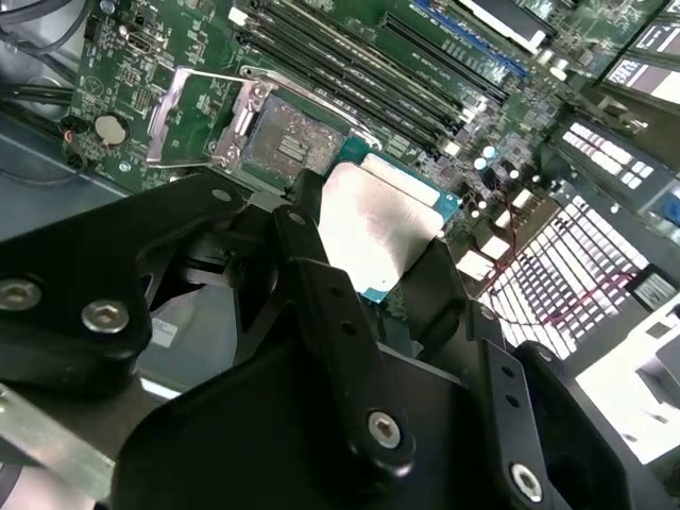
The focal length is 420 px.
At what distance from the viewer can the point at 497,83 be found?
0.261 meters

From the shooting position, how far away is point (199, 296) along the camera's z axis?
270 millimetres

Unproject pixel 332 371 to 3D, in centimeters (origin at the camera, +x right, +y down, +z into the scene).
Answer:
(-0.1, 2.0, 7.0)

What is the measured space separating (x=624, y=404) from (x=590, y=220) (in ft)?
1.020

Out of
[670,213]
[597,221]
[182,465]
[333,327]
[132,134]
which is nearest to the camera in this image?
[182,465]

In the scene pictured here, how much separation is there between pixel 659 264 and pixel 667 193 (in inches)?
1.20

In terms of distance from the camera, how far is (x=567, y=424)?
95mm

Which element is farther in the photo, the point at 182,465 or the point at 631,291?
the point at 631,291

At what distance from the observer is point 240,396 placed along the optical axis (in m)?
0.067

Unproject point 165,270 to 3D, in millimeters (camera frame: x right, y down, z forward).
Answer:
(-40, 4, 98)

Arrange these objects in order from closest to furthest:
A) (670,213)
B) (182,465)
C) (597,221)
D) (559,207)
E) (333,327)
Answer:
1. (182,465)
2. (333,327)
3. (670,213)
4. (597,221)
5. (559,207)

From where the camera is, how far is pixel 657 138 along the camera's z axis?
0.195 meters

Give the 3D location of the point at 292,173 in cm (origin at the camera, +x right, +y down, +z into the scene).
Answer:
(-3.2, -5.5, 29.5)

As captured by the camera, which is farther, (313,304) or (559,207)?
(559,207)

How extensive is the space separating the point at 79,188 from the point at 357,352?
28.6cm

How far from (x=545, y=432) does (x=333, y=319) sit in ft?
0.194

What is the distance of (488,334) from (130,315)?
87mm

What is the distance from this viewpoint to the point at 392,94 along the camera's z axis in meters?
0.266

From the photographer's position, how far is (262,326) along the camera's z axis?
0.097 metres

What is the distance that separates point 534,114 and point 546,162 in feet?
0.112

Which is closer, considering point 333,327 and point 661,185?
point 333,327

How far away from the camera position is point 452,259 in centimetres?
14.7

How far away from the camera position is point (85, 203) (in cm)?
28.0
